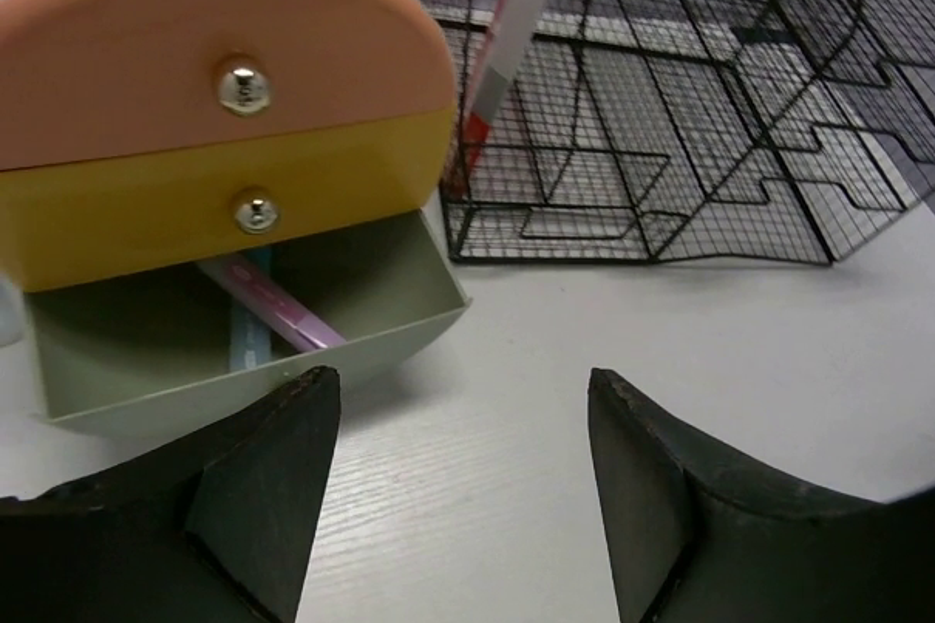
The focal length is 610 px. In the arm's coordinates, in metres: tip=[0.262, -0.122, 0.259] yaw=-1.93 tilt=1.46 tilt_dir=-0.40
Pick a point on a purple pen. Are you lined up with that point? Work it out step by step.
Purple pen: at (286, 313)
Going straight down, the gripper lands at: (351, 564)
Gap right in the picture ≈ -0.060 m
Gap up in the picture ≈ 0.131 m
Picture right, in the arm's axes = (cos(yaw), sin(yaw)) = (cos(-1.93), sin(-1.93)) = (-0.352, -0.936)
Picture up, in the arm's axes = (-sin(yaw), cos(yaw)) = (0.936, -0.352)
Move = gap right · picture right + gap up · picture up = -0.060 · (-0.352, -0.936) + 0.131 · (0.936, -0.352) = (0.144, 0.010) m
Goal = tip + move = (0.262, -0.122) + (0.144, 0.010) = (0.406, -0.112) m
Length of the move = √(0.144² + 0.010²) = 0.144 m
Lined up (within 0.02 m)? 0.144 ≥ 0.02, so no
